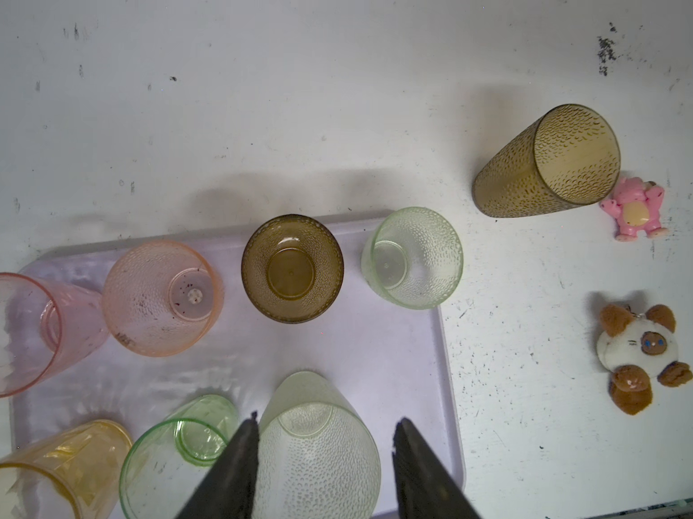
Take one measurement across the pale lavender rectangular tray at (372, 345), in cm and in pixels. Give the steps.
Actual span ≈ 38.6 cm
Opposite edges: (11, 413), (448, 368)
Span in the image = √((448 - 11)² + (413 - 368)²) = 439 px
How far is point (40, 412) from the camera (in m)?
0.258
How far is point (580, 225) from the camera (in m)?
0.341
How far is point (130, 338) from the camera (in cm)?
20.5
